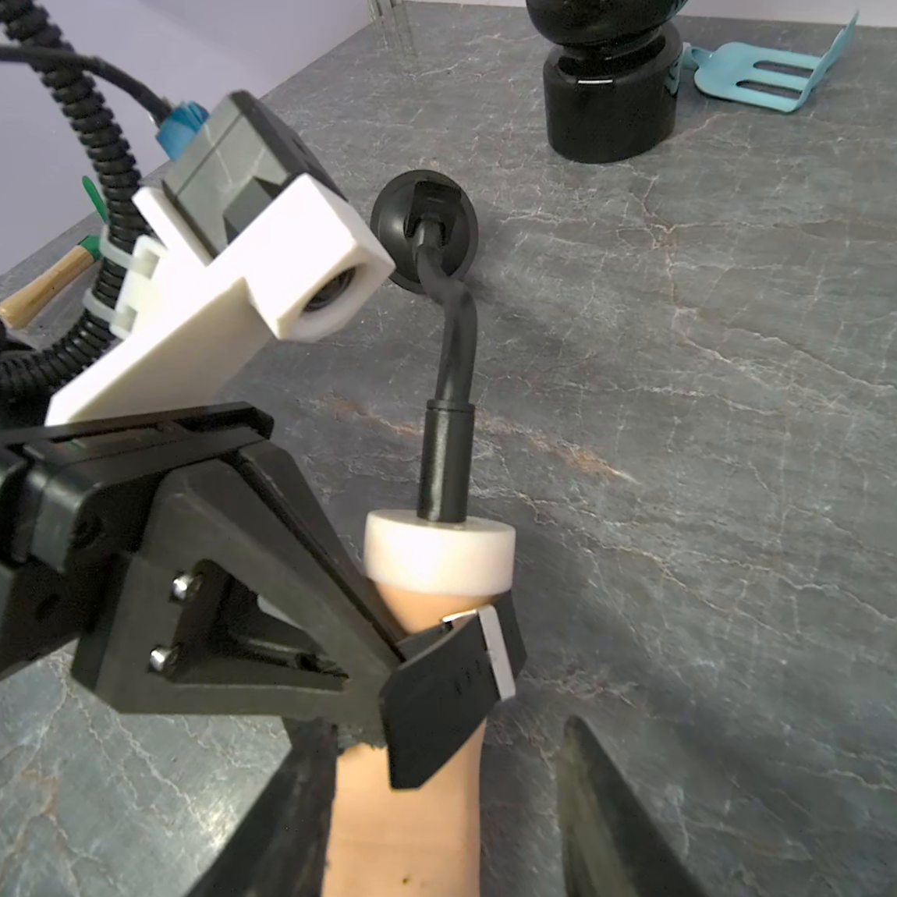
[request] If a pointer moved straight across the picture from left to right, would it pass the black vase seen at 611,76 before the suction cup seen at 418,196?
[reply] no
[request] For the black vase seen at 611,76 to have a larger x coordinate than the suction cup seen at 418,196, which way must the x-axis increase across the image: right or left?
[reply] right
